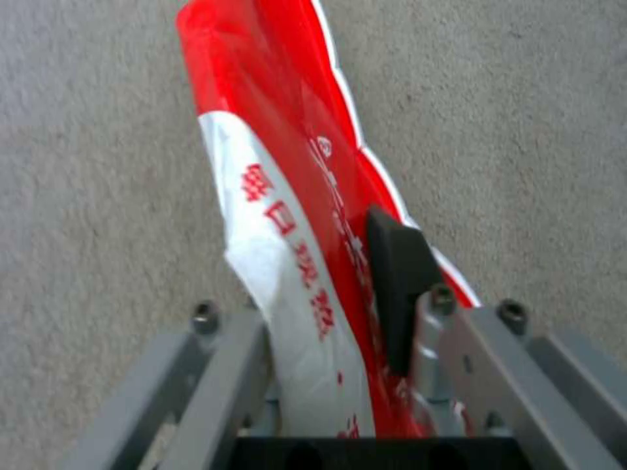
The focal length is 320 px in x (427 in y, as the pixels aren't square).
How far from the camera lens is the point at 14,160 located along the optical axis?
0.122 metres

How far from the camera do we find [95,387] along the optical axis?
115mm

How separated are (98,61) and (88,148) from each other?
0.030 metres

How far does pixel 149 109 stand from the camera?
0.137 metres

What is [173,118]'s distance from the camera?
0.138m

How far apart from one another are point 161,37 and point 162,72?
1.4 cm

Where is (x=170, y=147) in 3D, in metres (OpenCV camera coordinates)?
(-0.062, -0.028, 0.137)

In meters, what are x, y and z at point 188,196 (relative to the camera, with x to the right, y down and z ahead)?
(-0.054, -0.013, 0.136)

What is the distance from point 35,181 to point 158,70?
58 millimetres

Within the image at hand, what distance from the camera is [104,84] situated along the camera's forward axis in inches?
5.28

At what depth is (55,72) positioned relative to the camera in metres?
0.131

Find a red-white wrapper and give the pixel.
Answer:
(287, 196)

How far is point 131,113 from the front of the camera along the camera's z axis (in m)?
0.135

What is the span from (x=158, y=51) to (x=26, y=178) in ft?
0.213

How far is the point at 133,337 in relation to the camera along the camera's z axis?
120 mm
